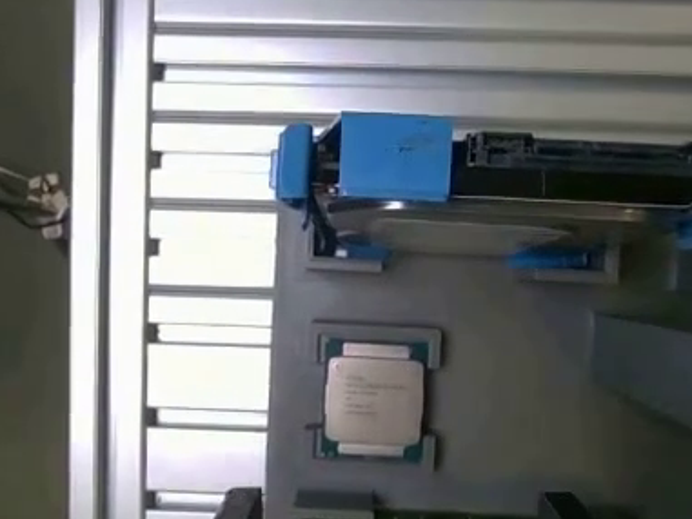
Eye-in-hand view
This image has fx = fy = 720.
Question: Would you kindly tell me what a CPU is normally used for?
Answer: Running a computer's instructions

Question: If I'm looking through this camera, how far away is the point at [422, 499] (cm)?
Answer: about 31.8 cm

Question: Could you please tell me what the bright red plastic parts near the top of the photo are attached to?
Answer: The plastic parts near the top are actually blue, not red, and they are attached to a dark piece of computer hardware.

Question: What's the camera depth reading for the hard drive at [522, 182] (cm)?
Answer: about 17.2 cm

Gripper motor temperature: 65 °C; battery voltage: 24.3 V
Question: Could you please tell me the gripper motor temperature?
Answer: 65 °C

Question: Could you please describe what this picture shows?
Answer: A computer processor and a piece of hardware with blue plastic parts sit in holders on a grey board, which lies on a slatted metal surface.

